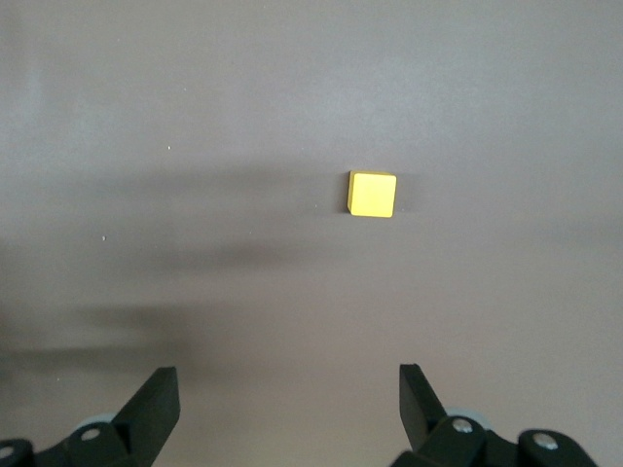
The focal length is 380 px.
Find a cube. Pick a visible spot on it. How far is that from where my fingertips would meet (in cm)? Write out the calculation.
Where the fingertips would meet: at (289, 372), depth ≈ 16.4 cm
Cube: at (372, 193), depth ≈ 44.2 cm
Ahead = object depth - fingertip depth = 44.2 - 16.4 = 27.8 cm
Right of the fingertips ≈ 7.9 cm
Down from the fingertips ≈ -10.9 cm
Straight-line distance = sqrt(ahead^2 + right^2 + down^2) = sqrt(27.8^2 + 7.9^2 + (-10.9)^2) = 30.9 cm
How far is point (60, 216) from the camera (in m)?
0.493
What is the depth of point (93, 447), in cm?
9.8
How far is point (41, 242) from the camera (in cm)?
50.1
